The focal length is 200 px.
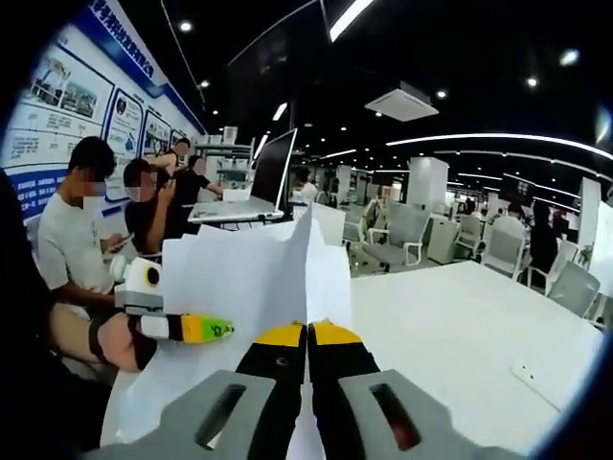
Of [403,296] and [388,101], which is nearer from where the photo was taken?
[403,296]

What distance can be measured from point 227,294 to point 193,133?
4.817 metres

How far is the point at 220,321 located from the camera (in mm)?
164

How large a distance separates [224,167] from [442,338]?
4835 millimetres

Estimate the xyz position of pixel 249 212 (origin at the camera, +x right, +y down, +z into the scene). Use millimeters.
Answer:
(-164, -57, 558)

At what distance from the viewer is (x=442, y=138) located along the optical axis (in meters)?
3.320

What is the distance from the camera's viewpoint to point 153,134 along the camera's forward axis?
183.9 centimetres

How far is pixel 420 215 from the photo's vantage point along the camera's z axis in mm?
2058

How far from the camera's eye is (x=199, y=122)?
12.218 ft

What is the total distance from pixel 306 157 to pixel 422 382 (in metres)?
5.330

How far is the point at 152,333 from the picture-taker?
13.4 centimetres

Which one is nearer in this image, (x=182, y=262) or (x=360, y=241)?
(x=182, y=262)

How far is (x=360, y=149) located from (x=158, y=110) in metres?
4.661

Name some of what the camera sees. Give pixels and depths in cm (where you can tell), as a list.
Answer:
- monitor (273,168): 63.6 cm
- white table (460,326): 29.8 cm
- papers (239,278)

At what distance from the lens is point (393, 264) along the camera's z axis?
177.5 centimetres

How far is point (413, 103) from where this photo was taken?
227.1 centimetres

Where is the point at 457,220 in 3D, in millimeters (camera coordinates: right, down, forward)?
(2721, -206, 2900)
